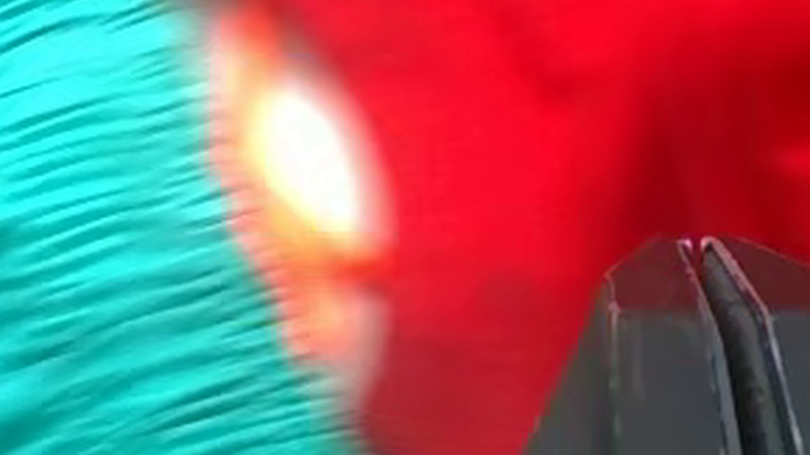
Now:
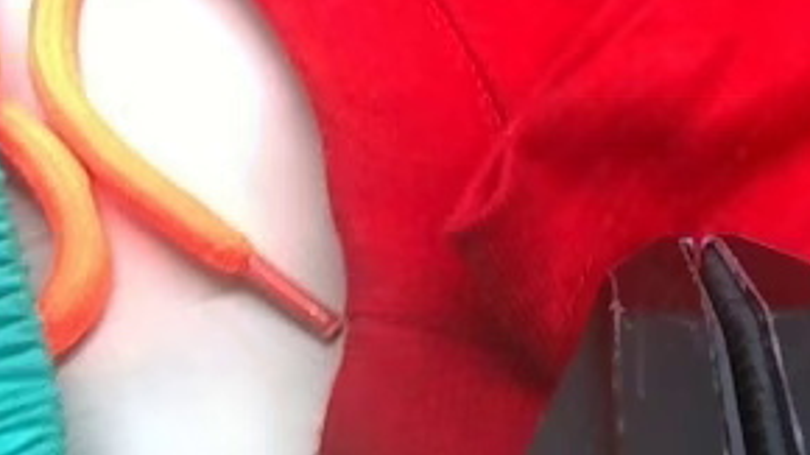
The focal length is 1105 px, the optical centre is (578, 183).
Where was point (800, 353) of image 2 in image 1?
on the gripper
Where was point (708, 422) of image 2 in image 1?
on the gripper
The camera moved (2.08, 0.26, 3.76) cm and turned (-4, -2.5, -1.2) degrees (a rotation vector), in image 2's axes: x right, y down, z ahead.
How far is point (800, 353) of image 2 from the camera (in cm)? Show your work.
In image 1: it moves with the camera, so can't triangulate
Depth: about 7.1 cm
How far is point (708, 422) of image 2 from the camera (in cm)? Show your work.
In image 1: it moves with the camera, so can't triangulate
Depth: about 6.7 cm
